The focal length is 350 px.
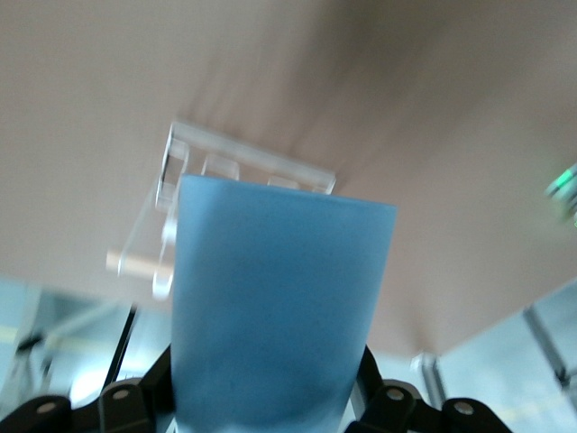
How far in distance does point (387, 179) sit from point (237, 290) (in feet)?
1.367

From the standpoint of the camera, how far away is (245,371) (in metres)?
0.117

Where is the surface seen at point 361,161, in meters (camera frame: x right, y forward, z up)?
(0.094, 0.469, 0.078)

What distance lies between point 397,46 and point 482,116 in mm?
147

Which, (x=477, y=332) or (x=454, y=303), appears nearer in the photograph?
(x=454, y=303)

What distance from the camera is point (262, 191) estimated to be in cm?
10.3

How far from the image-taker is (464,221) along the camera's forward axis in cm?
55.4

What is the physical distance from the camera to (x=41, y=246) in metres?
0.591

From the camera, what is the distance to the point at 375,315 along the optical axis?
2.534ft

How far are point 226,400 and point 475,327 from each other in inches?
33.86

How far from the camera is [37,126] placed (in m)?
0.425

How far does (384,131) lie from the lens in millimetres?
434

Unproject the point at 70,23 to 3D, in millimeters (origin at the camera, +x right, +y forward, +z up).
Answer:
(-218, 343, 195)

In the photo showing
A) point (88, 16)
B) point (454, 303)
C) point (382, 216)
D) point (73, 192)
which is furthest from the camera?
point (454, 303)

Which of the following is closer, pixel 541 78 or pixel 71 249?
pixel 541 78

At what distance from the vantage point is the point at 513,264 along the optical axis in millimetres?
640

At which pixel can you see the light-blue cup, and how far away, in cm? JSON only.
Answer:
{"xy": [281, 306], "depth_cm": 11.2}

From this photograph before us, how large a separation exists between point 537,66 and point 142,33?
42.0cm

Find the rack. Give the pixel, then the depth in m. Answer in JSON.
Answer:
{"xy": [244, 167], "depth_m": 0.474}
